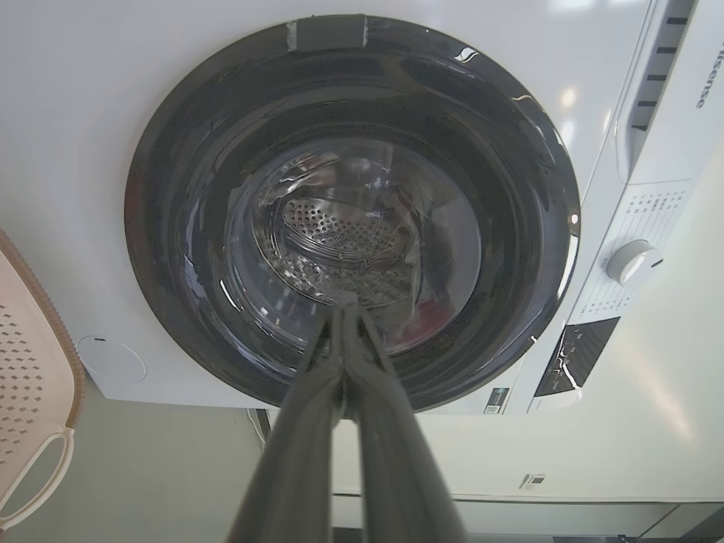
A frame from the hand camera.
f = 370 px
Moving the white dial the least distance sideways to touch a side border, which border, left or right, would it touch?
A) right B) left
A
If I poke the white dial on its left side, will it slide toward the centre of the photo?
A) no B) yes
A
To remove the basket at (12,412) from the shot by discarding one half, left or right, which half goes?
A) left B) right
A
